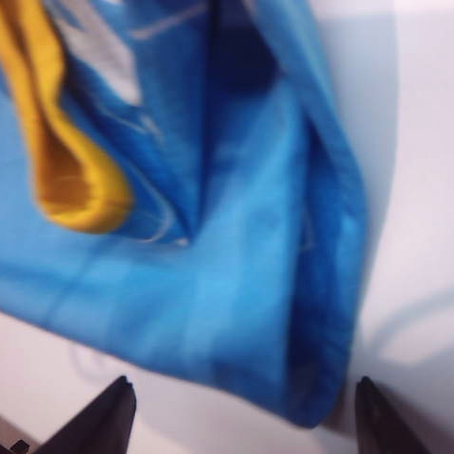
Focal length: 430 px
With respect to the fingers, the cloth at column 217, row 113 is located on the left.
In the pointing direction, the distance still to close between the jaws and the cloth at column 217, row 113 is 5.8 cm.
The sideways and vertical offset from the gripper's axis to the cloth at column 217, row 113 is 1.2 cm left and 4.5 cm up.
